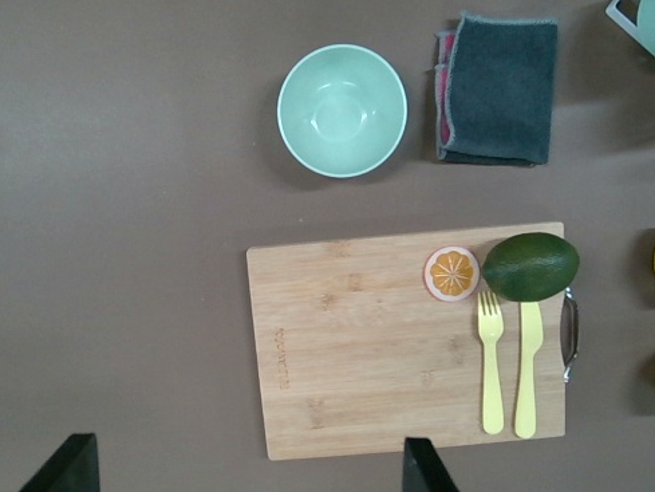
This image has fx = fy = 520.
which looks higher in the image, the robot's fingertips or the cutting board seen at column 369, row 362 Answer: the cutting board seen at column 369, row 362
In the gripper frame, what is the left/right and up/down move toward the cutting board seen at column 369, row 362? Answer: 0.099 meters right, then 0.095 meters down
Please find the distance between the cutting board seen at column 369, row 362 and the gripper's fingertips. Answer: ~0.408 meters
